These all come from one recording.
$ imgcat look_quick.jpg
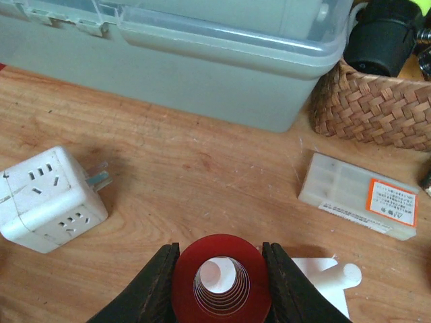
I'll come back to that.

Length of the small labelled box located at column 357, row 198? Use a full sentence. The span of the small labelled box located at column 357, row 198 along its longest direction is 97 millimetres.
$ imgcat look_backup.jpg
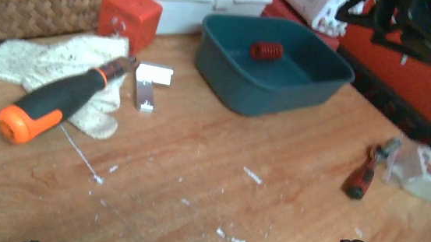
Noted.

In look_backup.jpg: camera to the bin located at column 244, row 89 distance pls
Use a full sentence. The distance from the camera to the bin located at column 244, row 89 is 377 millimetres.
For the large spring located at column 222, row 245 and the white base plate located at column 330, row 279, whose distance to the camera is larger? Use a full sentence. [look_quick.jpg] Ranking the large spring located at column 222, row 245 and the white base plate located at column 330, row 279 by depth, the farther comes out as the white base plate.
